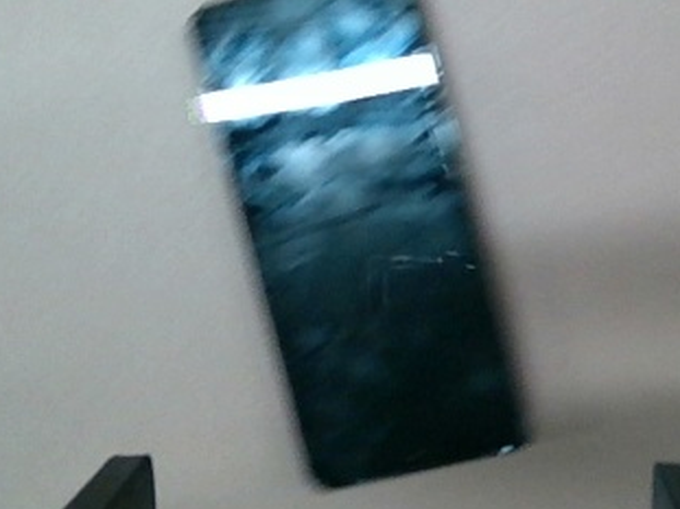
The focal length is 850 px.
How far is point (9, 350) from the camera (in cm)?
28.4
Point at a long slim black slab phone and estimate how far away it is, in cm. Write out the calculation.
Location: (322, 97)
Endpoints: (257, 257), (466, 196)
Size in the image = √((466 − 257)² + (257 − 196)²) = 218 px
Real size ≈ 7.0 cm
Depth = focal length × real size / size in the image = 850 × 7.0 / 218 = 27.3 cm
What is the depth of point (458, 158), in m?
0.267
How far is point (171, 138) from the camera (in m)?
0.277
